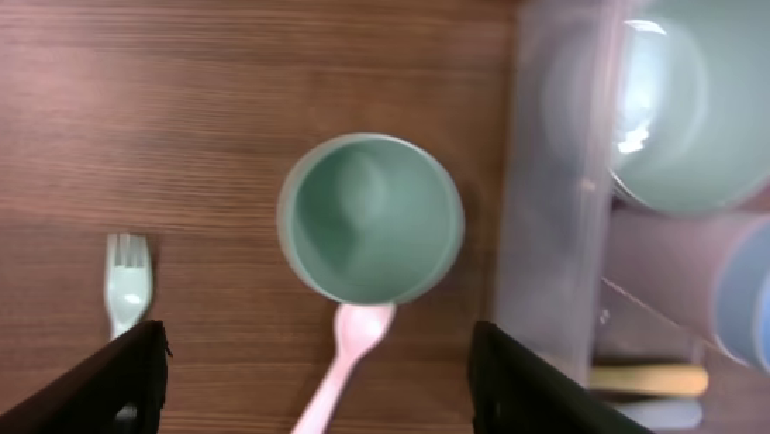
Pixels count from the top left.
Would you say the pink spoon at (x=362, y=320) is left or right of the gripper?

Hmm, right.

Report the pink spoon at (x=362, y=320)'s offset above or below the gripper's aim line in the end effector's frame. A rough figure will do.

Go 13 centimetres down.

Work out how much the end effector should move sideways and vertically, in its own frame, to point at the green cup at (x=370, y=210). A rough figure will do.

Move the gripper 3 centimetres right and 6 centimetres down.

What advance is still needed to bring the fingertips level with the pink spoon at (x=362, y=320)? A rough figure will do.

Around 15 centimetres to go.

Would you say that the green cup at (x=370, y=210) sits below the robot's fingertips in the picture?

No.

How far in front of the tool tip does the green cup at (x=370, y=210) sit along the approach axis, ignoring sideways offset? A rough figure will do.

Still 17 centimetres.

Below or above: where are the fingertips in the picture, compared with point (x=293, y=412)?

In the picture, the fingertips are above point (x=293, y=412).

